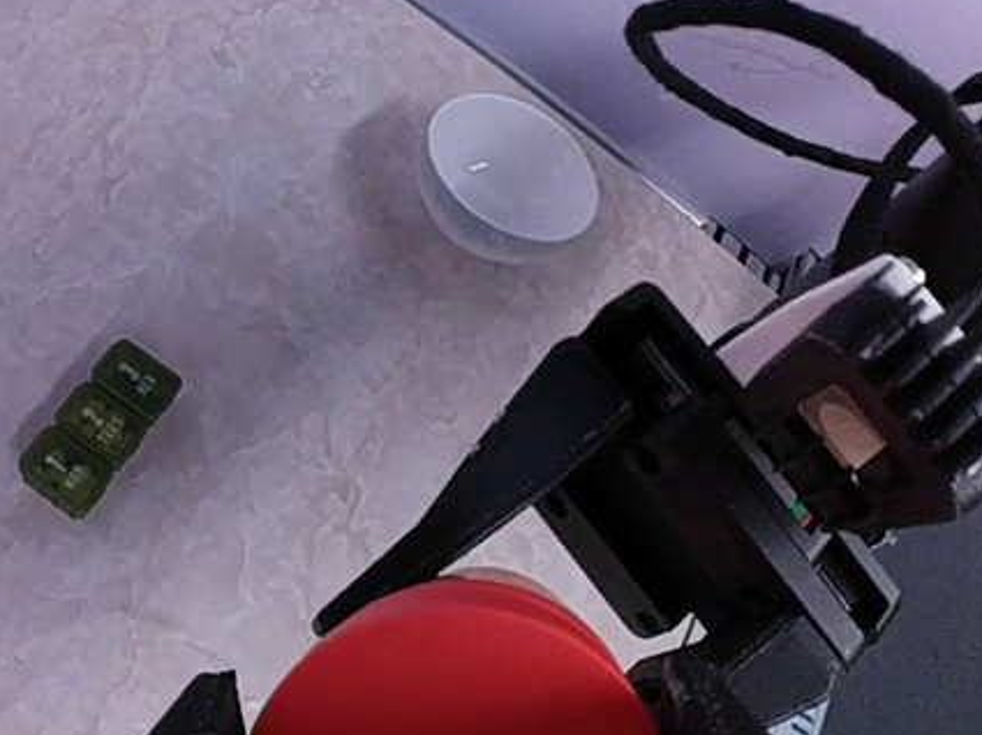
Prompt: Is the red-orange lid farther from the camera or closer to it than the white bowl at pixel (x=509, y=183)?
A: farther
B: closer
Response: B

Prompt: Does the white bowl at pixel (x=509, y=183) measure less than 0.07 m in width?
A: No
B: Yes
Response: A

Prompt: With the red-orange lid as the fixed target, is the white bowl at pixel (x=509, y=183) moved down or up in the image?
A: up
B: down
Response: B

